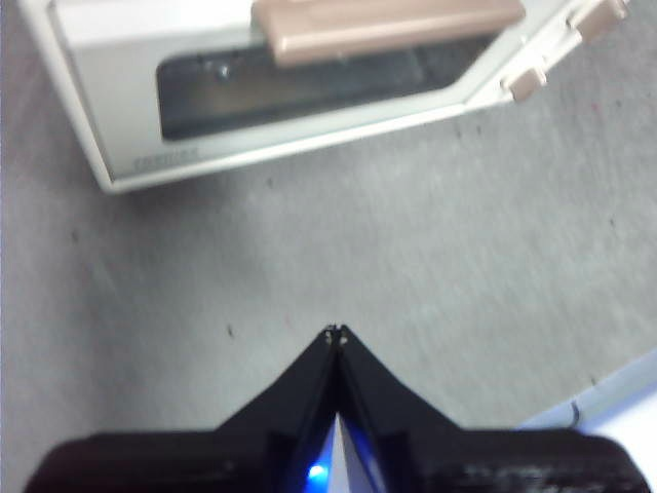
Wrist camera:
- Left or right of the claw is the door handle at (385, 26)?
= right
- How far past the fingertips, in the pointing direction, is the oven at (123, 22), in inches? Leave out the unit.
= 3.8
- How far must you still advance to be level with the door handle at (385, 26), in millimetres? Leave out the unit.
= 124
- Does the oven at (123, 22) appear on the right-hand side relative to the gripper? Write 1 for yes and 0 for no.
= 0
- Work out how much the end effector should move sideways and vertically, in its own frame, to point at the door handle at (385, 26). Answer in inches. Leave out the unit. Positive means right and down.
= (0.8, -3.5)
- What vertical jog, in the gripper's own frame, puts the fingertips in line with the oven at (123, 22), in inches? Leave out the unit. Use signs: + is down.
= -3.5
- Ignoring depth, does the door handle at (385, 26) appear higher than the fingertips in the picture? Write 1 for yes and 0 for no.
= 1
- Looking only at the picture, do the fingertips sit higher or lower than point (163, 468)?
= higher
